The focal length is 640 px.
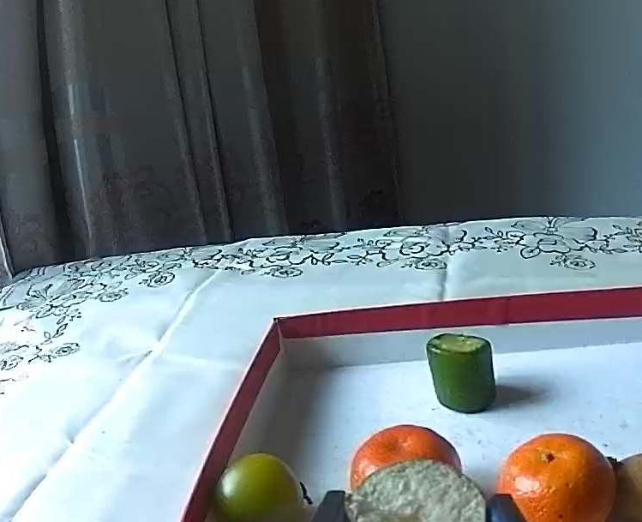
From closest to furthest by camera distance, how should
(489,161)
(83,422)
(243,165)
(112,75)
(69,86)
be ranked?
(83,422) → (69,86) → (112,75) → (243,165) → (489,161)

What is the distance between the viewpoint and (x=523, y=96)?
3.703 ft

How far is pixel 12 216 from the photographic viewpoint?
70.7 centimetres

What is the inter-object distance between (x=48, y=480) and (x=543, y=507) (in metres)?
0.251

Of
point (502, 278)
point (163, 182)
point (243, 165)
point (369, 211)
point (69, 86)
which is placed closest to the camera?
point (502, 278)

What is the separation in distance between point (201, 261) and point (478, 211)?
30.89 inches

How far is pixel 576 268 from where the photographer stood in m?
0.472

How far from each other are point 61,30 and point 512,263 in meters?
0.587

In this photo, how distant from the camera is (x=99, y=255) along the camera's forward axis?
30.27 inches

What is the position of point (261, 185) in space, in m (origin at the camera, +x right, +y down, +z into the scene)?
(-0.095, -0.121, 1.014)

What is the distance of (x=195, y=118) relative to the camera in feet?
2.995

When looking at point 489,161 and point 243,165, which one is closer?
point 243,165

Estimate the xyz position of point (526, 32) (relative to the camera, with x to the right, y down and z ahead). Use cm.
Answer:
(36.1, -43.4, 108.7)

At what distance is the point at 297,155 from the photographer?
3.950ft

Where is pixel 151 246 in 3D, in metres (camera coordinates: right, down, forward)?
(-0.233, -0.024, 0.857)

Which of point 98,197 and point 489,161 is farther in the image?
point 489,161

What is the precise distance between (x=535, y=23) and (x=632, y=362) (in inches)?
36.33

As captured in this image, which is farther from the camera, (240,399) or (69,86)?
(69,86)

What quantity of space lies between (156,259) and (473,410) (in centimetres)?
43.3

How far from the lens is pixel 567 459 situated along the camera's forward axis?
0.676 feet

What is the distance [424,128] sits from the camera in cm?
128.0

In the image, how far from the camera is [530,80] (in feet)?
3.646

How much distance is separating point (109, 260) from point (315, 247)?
0.781ft
